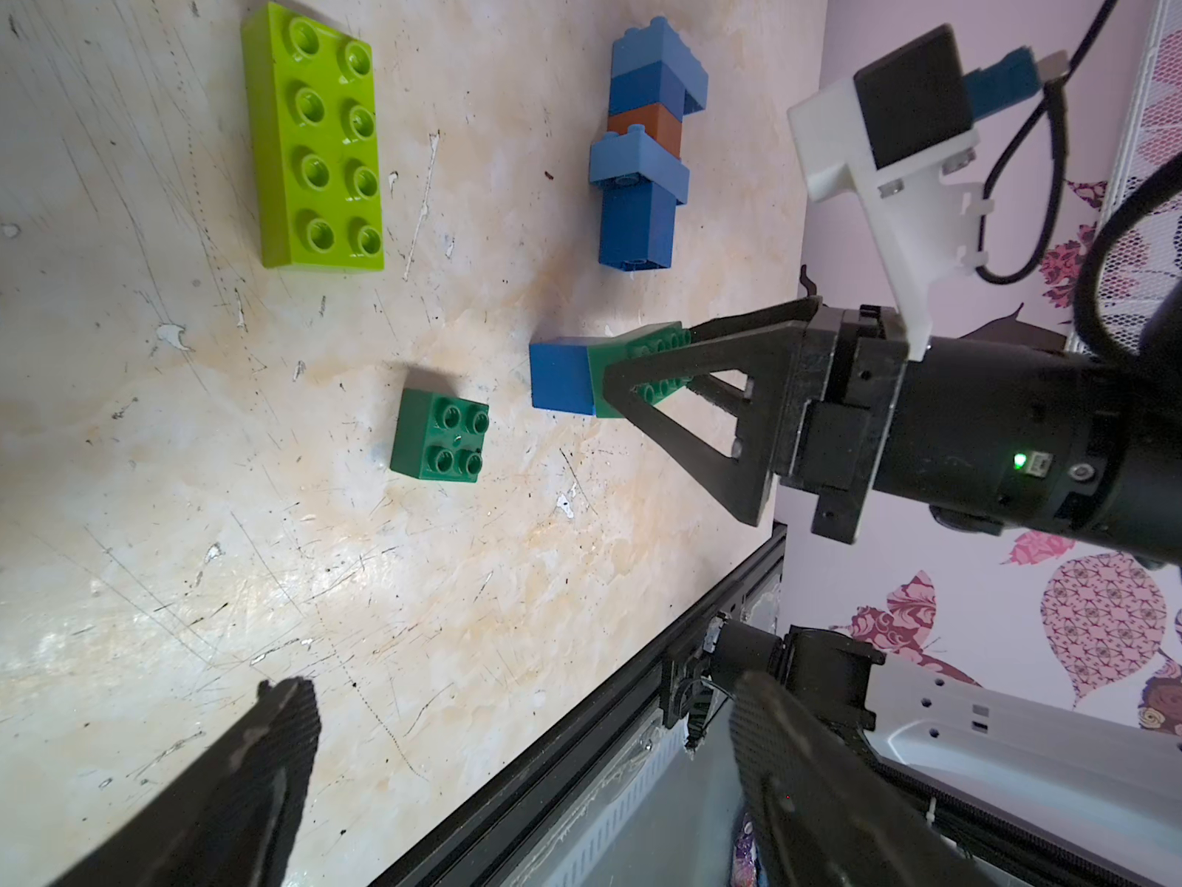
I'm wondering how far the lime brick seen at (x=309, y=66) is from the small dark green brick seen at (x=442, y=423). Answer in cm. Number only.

10.9

